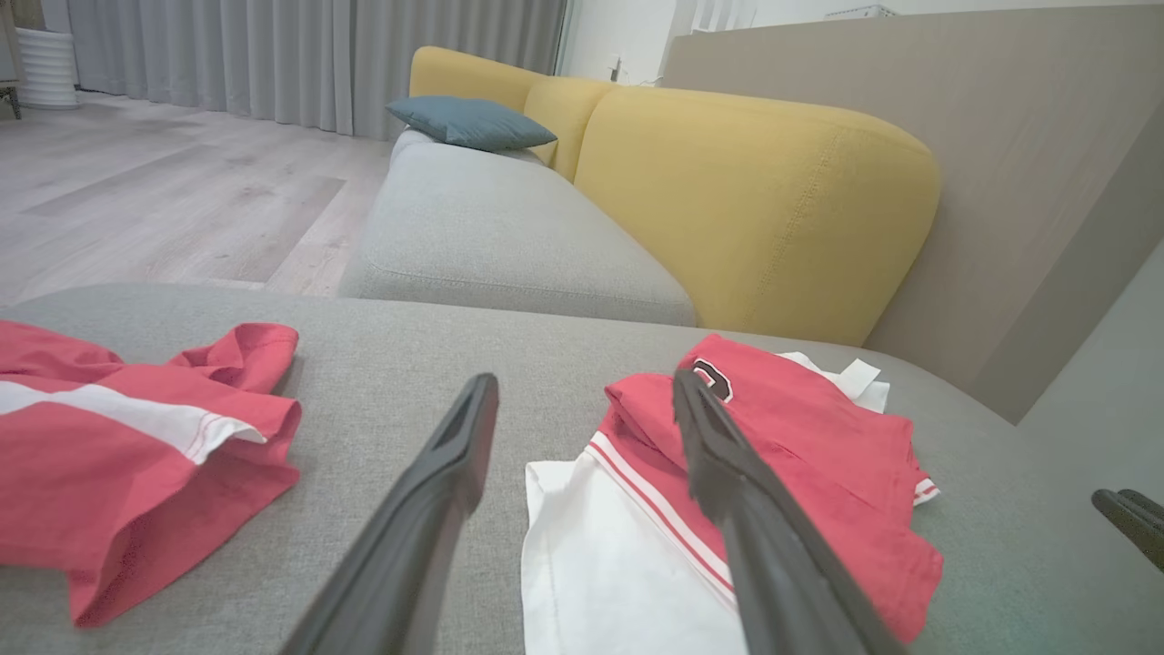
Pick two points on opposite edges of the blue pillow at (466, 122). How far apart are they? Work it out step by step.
Actual span ≈ 64.7 cm
Opposite edges: (387, 109), (556, 137)
Apparent span = √((556 - 387)² + (137 - 109)²) = 171 px
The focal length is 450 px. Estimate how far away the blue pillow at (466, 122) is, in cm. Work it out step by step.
Depth = focal length · actual span / apparent span = 450 · 64.7 / 171 = 170.3 cm
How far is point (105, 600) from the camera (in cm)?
15.8
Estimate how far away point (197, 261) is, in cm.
113.4
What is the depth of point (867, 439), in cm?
35.6
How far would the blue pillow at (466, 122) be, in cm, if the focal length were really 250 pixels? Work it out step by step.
Depth = focal length · actual span / apparent span = 250 · 64.7 / 171 = 94.6 cm
